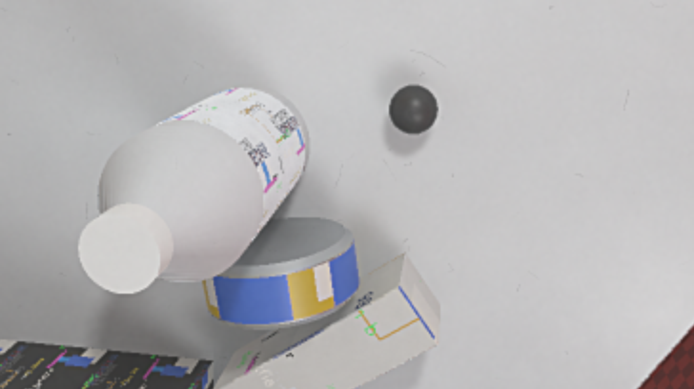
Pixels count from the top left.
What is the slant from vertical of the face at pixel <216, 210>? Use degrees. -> 30 deg
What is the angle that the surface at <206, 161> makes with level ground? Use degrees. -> 60 deg
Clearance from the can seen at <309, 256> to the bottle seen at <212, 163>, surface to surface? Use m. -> 0.012 metres
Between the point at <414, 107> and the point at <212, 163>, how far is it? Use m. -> 0.132 metres
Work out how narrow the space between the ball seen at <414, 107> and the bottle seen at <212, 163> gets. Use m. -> 0.050 metres
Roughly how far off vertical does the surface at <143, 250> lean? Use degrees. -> 90 deg
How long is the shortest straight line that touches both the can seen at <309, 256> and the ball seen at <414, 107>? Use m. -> 0.061 metres
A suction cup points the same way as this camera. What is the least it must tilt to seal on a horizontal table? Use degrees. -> 18 deg
